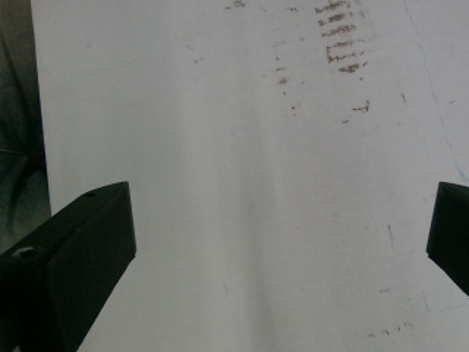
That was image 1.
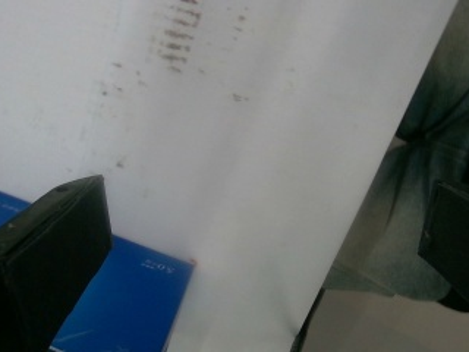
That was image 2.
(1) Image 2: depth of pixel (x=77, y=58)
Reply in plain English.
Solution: Pixel (x=77, y=58) sits about 0.322 m away.
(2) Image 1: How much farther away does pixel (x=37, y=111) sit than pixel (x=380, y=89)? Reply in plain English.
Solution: The gap is 0.165 m.
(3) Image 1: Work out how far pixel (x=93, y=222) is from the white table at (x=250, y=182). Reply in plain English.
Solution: 0.162 m or so.
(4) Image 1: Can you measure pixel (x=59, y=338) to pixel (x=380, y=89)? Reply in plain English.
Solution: Approximately 0.251 m.
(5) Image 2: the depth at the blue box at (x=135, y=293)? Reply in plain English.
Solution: Its depth is about 0.285 m.
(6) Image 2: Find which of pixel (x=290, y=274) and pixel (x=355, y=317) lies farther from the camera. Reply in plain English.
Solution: Pixel (x=355, y=317) is the more distant one.
